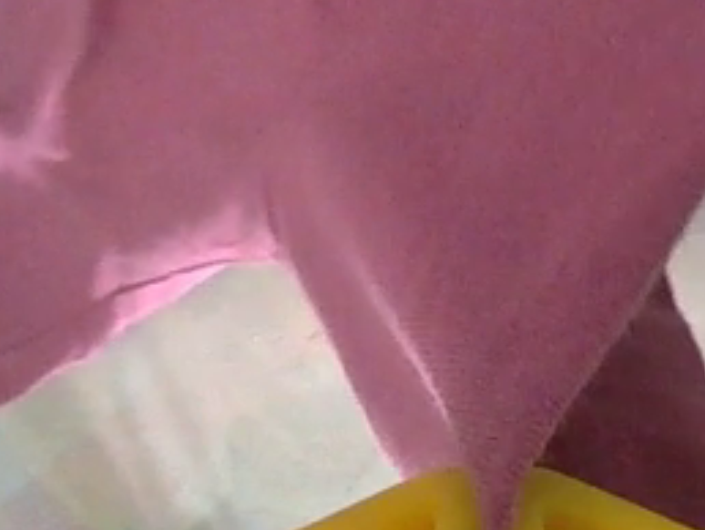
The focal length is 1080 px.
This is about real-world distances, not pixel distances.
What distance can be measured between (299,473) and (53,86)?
167 millimetres

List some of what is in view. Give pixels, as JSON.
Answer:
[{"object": "maroon cloth", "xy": [515, 146]}]

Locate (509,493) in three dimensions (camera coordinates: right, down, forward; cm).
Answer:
(1.2, 1.7, 8.5)

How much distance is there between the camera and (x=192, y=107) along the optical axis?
317 mm

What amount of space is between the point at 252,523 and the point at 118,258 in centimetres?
14.0

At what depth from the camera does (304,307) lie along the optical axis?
0.35 meters

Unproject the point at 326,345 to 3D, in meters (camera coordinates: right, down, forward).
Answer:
(-0.008, 0.025, 0.354)

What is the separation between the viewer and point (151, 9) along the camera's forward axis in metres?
0.30

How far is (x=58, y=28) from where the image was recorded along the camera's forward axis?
0.34m

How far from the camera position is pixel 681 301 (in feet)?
0.80

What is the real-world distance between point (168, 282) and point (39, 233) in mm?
70

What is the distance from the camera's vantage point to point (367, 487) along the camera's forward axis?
1.277ft

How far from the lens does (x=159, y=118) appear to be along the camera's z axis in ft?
1.09

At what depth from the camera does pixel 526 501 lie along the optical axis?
84 millimetres
